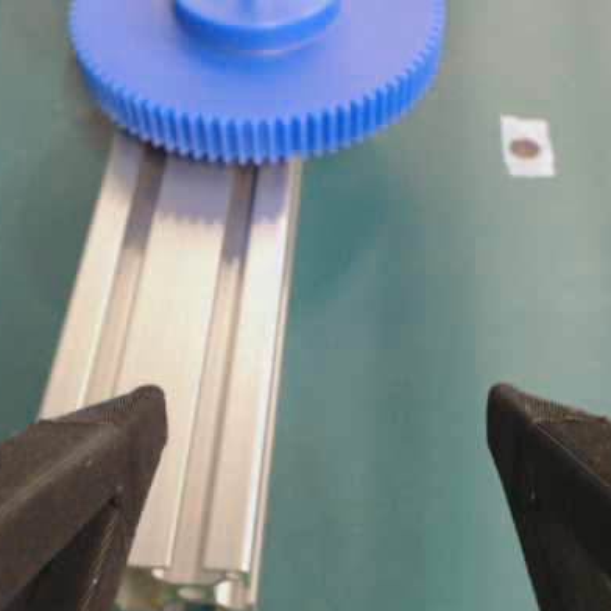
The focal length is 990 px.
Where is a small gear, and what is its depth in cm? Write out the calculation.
Pixel: (231, 81)
Edge pixels: (88, 81), (430, 81)
Size in the image = 430 − 88 = 342 px
True size ≈ 10.8 cm
Distance = focal length × true size ÷ size in the image = 990 × 10.8 ÷ 342 = 31.3 cm
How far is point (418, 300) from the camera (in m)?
0.322
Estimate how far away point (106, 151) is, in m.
0.361
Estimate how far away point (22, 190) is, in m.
0.348
